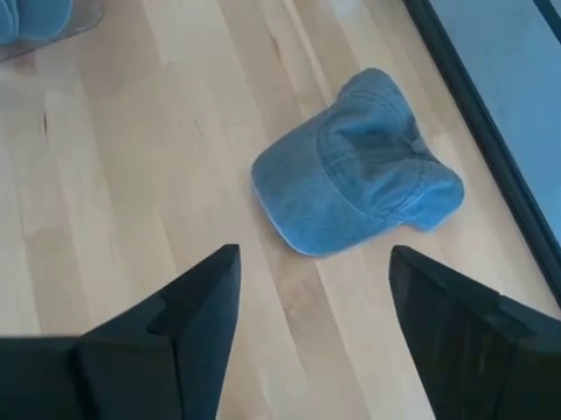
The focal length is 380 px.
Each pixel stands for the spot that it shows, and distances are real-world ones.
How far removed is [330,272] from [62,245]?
0.28 meters

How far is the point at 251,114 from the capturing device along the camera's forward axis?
450 millimetres

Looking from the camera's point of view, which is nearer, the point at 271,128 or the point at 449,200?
the point at 449,200

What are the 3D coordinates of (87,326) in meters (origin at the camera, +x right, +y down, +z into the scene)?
(-0.191, 0.115, 0.372)

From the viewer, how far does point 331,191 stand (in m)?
0.38

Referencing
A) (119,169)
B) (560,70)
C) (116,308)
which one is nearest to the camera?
(116,308)

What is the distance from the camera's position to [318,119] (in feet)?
1.40

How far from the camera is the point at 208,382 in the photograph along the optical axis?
8.4cm

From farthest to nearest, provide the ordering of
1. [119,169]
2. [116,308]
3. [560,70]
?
[560,70] > [119,169] > [116,308]

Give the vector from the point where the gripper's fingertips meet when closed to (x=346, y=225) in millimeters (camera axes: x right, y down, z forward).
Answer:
(58, -2, 283)

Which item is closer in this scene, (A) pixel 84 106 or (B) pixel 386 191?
(B) pixel 386 191

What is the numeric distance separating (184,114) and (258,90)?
0.309 ft

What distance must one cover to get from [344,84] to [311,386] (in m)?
0.35

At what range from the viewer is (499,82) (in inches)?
58.46

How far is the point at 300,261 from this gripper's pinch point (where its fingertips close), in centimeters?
29.7

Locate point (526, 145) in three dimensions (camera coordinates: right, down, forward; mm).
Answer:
(915, -241, 1408)

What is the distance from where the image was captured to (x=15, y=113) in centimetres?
43.1

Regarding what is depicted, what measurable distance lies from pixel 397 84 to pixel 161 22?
1.009 feet

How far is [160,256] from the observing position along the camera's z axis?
397 mm

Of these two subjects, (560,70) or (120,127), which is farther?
(560,70)

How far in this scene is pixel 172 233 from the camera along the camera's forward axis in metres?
0.40

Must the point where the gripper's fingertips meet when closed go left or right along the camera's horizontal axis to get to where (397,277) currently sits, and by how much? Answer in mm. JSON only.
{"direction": "right", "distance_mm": 21}

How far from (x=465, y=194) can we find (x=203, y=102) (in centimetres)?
32.4

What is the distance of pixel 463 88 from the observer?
46.3 centimetres

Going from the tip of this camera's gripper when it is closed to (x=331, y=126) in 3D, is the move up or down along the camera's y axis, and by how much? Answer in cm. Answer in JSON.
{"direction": "up", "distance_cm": 10.5}

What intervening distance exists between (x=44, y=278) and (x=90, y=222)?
2.77 inches

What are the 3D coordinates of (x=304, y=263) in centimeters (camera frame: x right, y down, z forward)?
(2.5, 5.6, 40.4)
